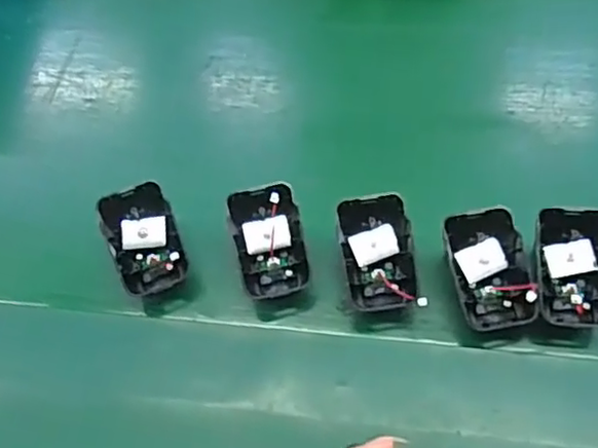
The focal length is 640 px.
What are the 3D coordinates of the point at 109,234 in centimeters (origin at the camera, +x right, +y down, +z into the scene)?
(-12.1, 0.7, 41.3)

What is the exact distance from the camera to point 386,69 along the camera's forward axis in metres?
0.590

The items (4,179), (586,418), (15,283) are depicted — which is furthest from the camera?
(4,179)

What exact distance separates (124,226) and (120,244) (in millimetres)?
12

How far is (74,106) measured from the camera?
0.523 metres

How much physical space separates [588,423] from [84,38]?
0.500 m

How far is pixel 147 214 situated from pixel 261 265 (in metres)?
0.083

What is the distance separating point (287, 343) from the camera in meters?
0.383

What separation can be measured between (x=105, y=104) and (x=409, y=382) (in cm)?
32.9

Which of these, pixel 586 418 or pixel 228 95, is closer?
pixel 586 418

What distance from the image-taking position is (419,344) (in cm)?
37.8

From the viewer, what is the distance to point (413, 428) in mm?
350

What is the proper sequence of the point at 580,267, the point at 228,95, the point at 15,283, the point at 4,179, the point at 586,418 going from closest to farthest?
the point at 586,418 < the point at 580,267 < the point at 15,283 < the point at 4,179 < the point at 228,95

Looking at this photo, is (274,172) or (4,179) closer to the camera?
(4,179)

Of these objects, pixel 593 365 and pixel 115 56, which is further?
pixel 115 56

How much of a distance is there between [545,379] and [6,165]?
416 mm

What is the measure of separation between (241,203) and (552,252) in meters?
0.192

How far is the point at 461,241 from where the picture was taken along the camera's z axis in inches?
15.15

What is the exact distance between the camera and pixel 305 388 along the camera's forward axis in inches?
14.38

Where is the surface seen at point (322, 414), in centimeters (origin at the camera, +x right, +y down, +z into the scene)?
(1.3, 10.4, 35.6)

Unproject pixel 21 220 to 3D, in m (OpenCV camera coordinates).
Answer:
(-0.205, -0.003, 0.478)

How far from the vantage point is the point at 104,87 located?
0.534m

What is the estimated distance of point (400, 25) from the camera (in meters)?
0.601
